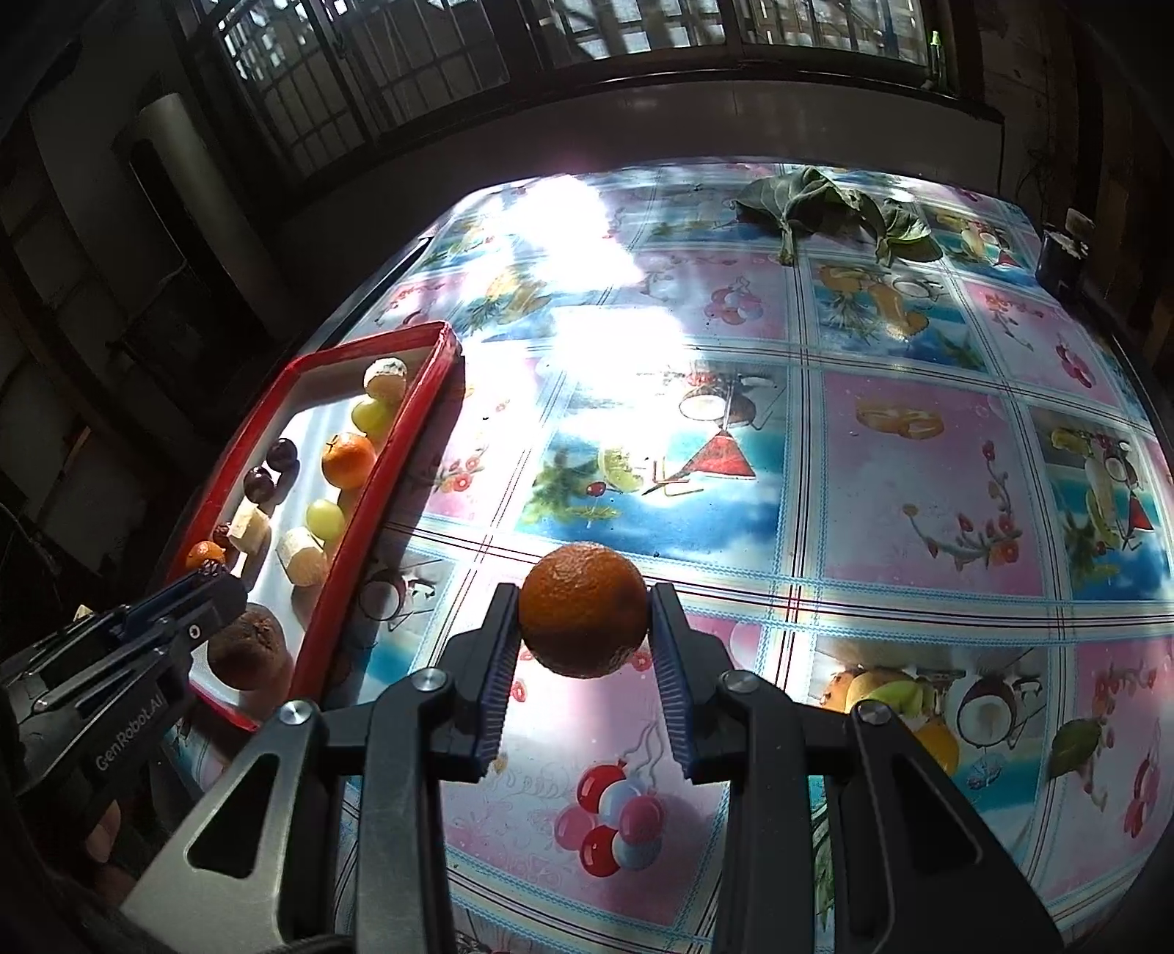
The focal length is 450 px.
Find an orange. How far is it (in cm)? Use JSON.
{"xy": [585, 597], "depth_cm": 10.2}
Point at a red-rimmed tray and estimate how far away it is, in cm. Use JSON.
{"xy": [307, 405], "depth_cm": 35.3}
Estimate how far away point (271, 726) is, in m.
0.056
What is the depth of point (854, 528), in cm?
17.1
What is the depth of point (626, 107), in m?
0.912
